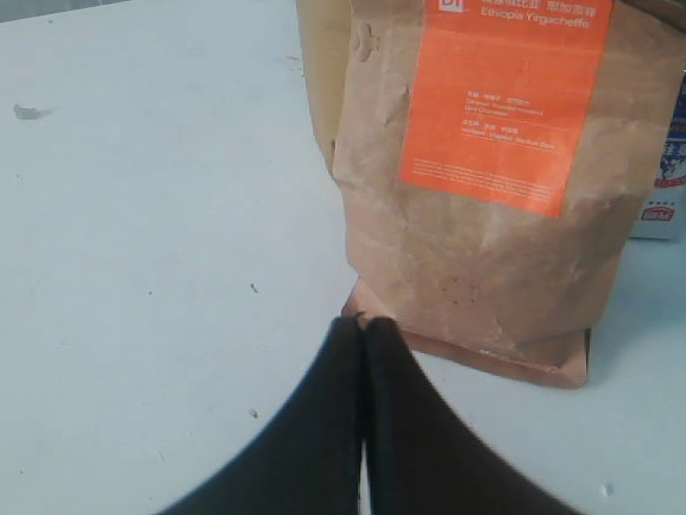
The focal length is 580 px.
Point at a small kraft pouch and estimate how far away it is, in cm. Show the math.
Position in the image: (489, 182)
Endpoints: (335, 154), (646, 196)
Size in pixels = √((646 − 335)² + (196 − 154)²) = 314 px
True size ≈ 11.8 cm
Depth = focal length × true size / size in pixels = 580 × 11.8 / 314 = 21.8 cm
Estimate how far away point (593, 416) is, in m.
0.253
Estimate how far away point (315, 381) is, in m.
0.089
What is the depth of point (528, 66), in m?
0.209
